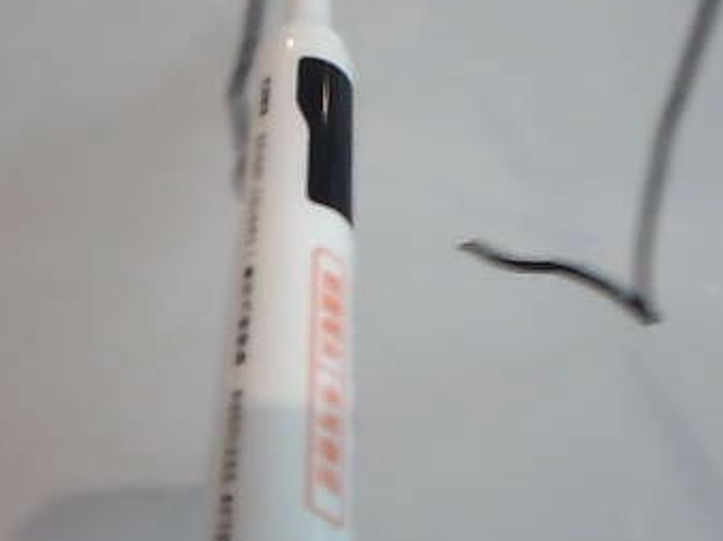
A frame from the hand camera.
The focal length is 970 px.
The marker pen at (287,360) has a depth from the camera of 106 mm.
Point (358,383) lies at a distance from the marker pen at (287,360) of about 146 mm.
Given point (208,50) and point (659,43), the farther one from the lens is point (208,50).
The direct distance between point (33,315) and point (13,193) works out to 38 mm.
When point (627,18) and point (146,473) are compared by distance to the camera, the closer is point (627,18).
Point (33,315) is at a depth of 277 mm.
The distance between the camera and point (13,193) comes out to 258 mm.
In this image, the depth of point (358,383) is roughly 251 mm.
